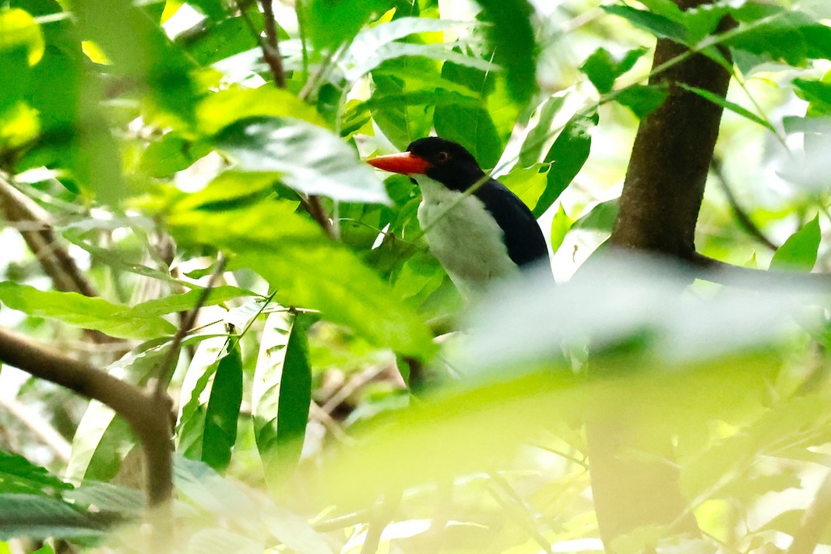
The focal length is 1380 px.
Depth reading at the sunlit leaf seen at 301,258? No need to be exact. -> approximately 66 centimetres
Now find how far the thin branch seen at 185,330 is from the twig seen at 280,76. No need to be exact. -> approximately 16 centimetres
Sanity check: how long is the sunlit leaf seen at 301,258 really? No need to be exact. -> approximately 14 centimetres
